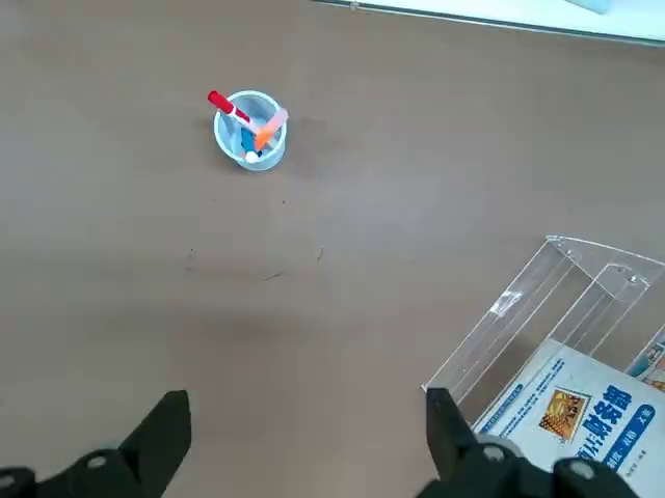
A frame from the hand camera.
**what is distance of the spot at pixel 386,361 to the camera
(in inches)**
24.9 inches

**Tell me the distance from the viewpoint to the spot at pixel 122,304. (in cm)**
60.3 centimeters

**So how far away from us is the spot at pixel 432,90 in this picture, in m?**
0.617 meters

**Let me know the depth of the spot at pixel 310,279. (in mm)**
619 millimeters

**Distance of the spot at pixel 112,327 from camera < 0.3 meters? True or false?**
false

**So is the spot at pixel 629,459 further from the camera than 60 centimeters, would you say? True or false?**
false

